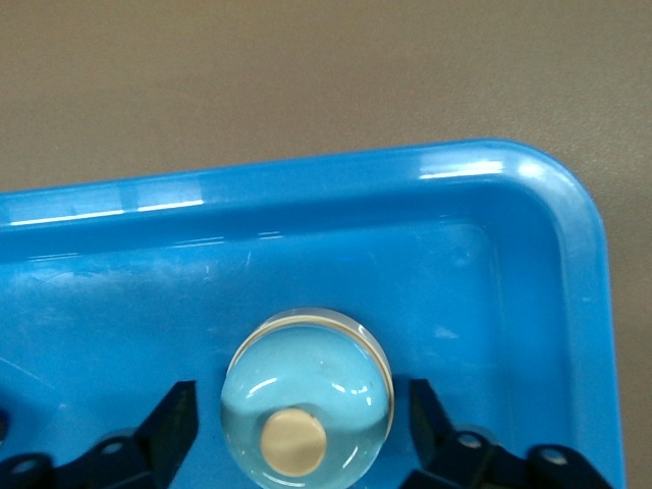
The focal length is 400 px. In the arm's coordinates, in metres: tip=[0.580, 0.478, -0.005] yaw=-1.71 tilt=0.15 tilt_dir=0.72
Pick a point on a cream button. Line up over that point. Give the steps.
Cream button: at (292, 438)
Where the gripper would land: (302, 389)
Offset right in the image ≈ 0.005 m (measured parallel to the ground, though from here the point appears left of the landing spot)
Offset up in the image ≈ 0.005 m (measured parallel to the ground, though from here the point appears below the landing spot)
Image right, in the arm's axes = (cos(yaw), sin(yaw)) = (cos(-1.71), sin(-1.71)) = (-0.139, -0.990)
Image up, in the arm's axes = (-sin(yaw), cos(yaw)) = (0.990, -0.139)
Move = offset right × image right + offset up × image up = 0.005 × (-0.139, -0.990) + 0.005 × (0.990, -0.139) = (0.004, -0.006) m
Target = tip + move = (0.580, 0.478) + (0.004, -0.006) = (0.584, 0.472) m
Length of the move = √(0.004² + (-0.006)²) = 0.007 m
Already lined up (within 0.02 m)? 0.007 < 0.02, so yes
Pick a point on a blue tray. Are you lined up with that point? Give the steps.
Blue tray: at (463, 250)
Where the gripper would land: (302, 389)
Offset right in the image ≈ 0.064 m
Offset up in the image ≈ 0.058 m
Image right, in the arm's axes = (cos(yaw), sin(yaw)) = (cos(-1.71), sin(-1.71)) = (-0.139, -0.990)
Image up, in the arm's axes = (-sin(yaw), cos(yaw)) = (0.990, -0.139)
Move = offset right × image right + offset up × image up = 0.064 × (-0.139, -0.990) + 0.058 × (0.990, -0.139) = (0.049, -0.071) m
Target = tip + move = (0.580, 0.478) + (0.049, -0.071) = (0.629, 0.407) m
Length of the move = √(0.049² + (-0.071)²) = 0.086 m
Lined up (within 0.02 m)? 0.086 ≥ 0.02, so no
